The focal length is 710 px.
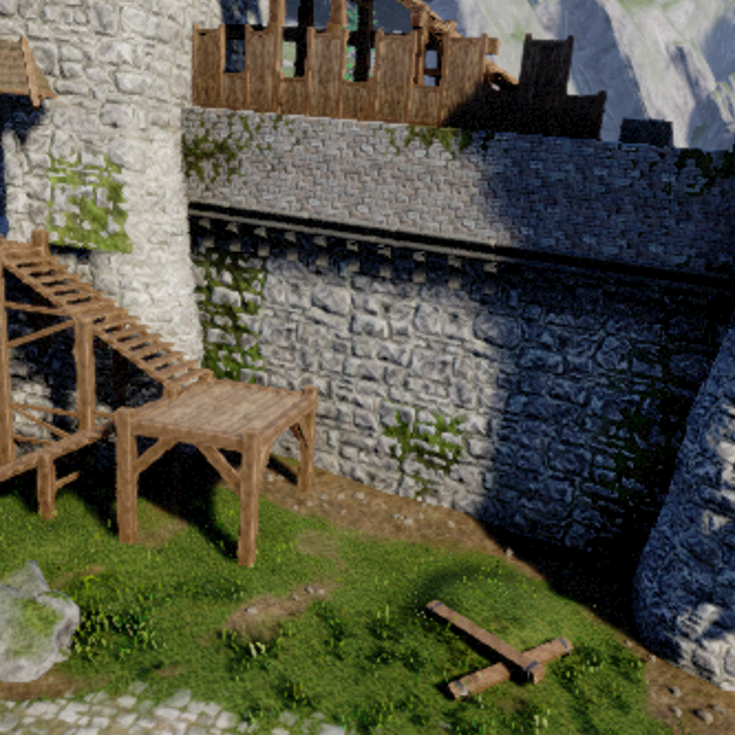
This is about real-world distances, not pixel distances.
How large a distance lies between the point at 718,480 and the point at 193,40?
59.9ft

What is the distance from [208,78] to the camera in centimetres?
2127

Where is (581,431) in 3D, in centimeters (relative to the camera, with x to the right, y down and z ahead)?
(550, 167, 1730)

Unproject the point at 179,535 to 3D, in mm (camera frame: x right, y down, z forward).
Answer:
(-4451, 4172, 17715)

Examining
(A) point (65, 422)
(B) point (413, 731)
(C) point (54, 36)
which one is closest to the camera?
(B) point (413, 731)

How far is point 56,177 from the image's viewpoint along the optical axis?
65.5 feet

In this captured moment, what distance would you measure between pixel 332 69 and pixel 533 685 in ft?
51.8

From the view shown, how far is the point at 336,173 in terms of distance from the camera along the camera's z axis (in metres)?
19.0

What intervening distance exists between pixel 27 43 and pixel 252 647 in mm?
15845

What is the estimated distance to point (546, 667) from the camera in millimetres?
13648

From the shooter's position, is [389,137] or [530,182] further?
[389,137]

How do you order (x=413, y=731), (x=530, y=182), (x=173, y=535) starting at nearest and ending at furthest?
(x=413, y=731)
(x=530, y=182)
(x=173, y=535)

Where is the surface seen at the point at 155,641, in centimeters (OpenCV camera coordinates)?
(-403, 539, 1406)

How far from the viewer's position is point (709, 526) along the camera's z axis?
13563 mm

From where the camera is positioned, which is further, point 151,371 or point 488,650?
point 151,371

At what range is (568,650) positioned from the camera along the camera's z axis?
45.5ft

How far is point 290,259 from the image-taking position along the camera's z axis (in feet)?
67.5

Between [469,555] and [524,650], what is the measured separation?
4.11 m

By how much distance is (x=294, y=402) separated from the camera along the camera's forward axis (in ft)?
60.9

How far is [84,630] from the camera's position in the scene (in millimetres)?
14020

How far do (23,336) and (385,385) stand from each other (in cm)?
1019

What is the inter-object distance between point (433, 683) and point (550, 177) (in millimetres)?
11276
